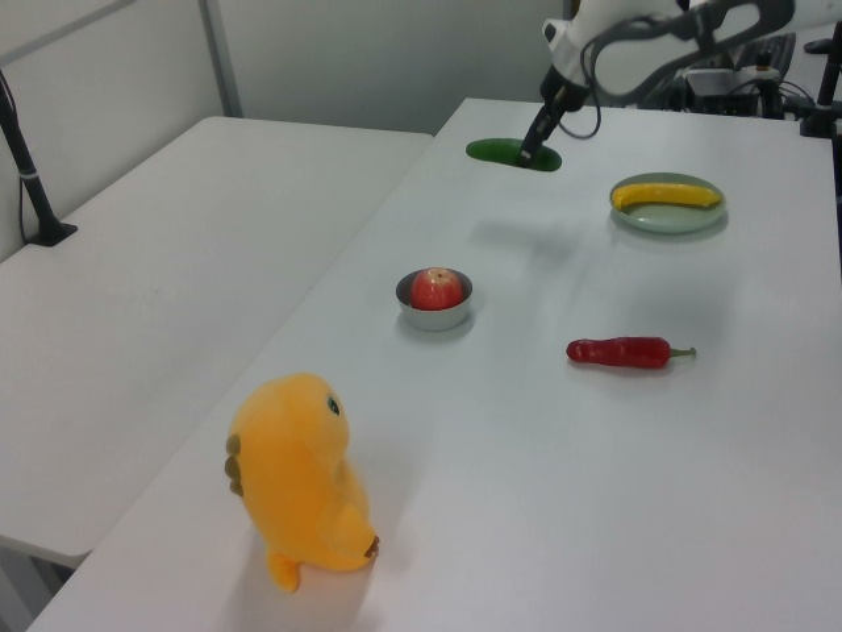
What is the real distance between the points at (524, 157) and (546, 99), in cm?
11.1
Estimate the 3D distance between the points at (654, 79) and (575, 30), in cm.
18.1
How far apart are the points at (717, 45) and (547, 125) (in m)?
0.33
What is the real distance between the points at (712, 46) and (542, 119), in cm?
32.4
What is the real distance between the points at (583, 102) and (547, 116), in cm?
5.7
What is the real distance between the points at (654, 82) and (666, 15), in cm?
12.1
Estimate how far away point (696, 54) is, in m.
0.98
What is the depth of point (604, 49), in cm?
104.2
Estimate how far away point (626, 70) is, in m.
1.03
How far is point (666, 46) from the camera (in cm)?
99.7
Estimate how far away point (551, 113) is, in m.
1.24
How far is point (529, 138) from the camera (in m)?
1.26
